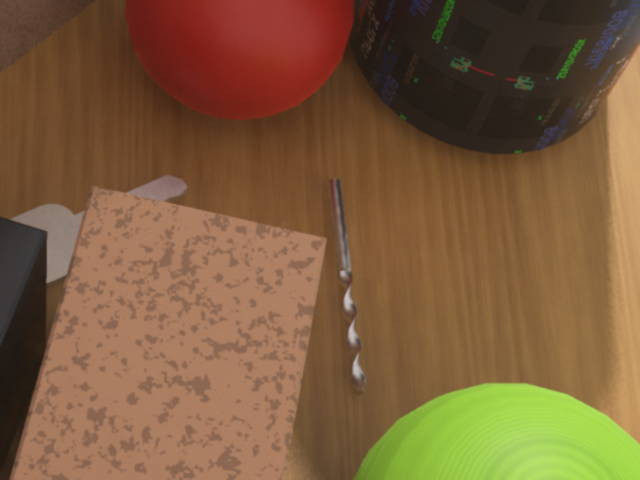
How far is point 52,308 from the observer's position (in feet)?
1.191

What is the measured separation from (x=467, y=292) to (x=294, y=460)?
0.070 m

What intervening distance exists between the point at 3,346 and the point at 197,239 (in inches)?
1.89

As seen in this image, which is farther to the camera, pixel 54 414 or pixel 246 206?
pixel 246 206

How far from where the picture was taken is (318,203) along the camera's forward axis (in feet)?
1.284

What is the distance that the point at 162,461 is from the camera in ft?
0.927

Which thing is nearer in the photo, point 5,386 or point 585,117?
point 5,386

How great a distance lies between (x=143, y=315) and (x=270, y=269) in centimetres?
3.0

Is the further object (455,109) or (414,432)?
(455,109)

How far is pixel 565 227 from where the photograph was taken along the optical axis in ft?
1.319

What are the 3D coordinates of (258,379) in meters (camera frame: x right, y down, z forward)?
(-0.013, 0.029, 0.294)

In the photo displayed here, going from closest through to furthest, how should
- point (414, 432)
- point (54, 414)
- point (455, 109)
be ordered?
point (54, 414) < point (414, 432) < point (455, 109)

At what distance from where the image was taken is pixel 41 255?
11.78 inches

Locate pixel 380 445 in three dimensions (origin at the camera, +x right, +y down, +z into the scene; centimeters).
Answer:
(1.3, 4.5, 31.1)

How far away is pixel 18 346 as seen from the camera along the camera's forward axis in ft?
1.005

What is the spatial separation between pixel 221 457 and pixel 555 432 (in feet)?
0.230

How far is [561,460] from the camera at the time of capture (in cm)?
29.1

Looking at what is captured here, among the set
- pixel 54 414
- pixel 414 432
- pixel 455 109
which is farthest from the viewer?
pixel 455 109

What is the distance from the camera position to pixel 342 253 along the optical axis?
1.250ft

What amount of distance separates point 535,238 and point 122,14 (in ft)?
0.444

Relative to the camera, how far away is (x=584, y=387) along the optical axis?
0.379 metres

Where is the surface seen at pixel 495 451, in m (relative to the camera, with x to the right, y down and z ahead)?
(0.036, 0.044, 0.291)

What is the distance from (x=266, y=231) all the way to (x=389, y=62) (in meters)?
0.097
